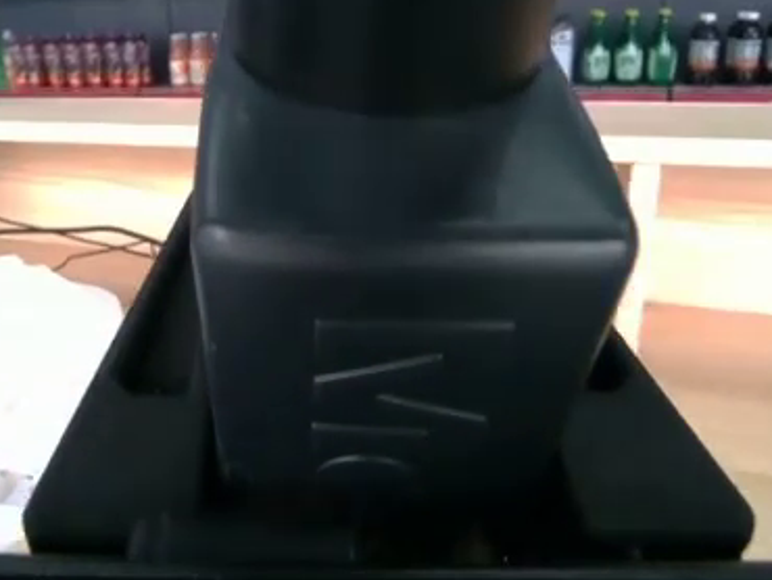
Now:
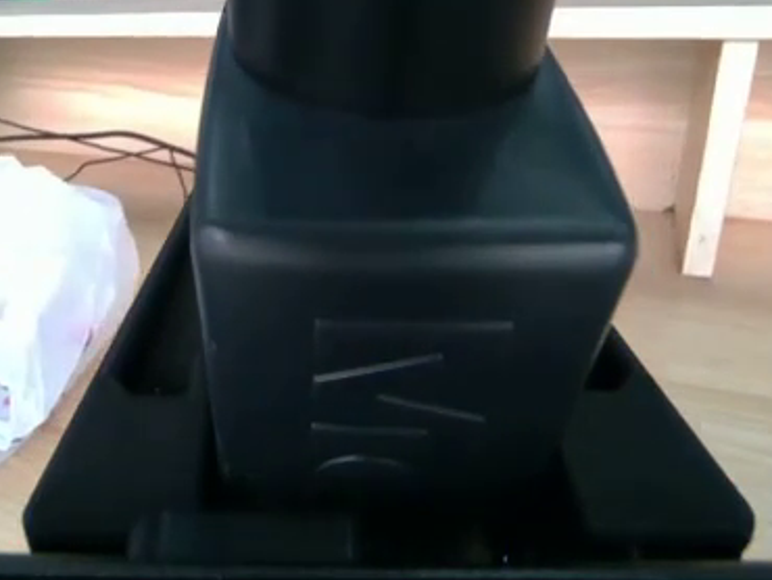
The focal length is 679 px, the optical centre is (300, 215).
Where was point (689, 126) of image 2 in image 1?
hidden
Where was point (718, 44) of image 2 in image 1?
[630, 166]
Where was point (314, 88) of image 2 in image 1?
on the gripper
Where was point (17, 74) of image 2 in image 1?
[0, 168]
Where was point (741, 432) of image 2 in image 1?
hidden
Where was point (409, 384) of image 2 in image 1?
on the gripper
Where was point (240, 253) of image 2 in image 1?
on the gripper
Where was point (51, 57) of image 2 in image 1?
[34, 154]
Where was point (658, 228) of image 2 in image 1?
hidden
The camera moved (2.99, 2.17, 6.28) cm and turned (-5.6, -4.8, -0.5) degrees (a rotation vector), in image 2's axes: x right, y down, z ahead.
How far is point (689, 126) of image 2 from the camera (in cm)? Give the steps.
Same point in image 1: hidden, so can't triangulate
Depth by eye ≈ 50.2 cm
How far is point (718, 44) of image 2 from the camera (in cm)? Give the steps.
Same point in image 1: (630, 166)
Lens distortion: small
Without the rotation = (630, 166) rotated by (5.6, 4.8, 0.5) degrees = (709, 98)
Disparity in y = 98 − 44 = 54 px
Pixels from centre = 98 − 215 = -117 px
Depth = (focal length × move down − pixels from centre × move ahead) / disparity = (679 × 2.17 − (-117) × 6.28) / 54 = (1473.43 − (-734.76)) / 54 = 2208.19 / 54 = 40.9 cm
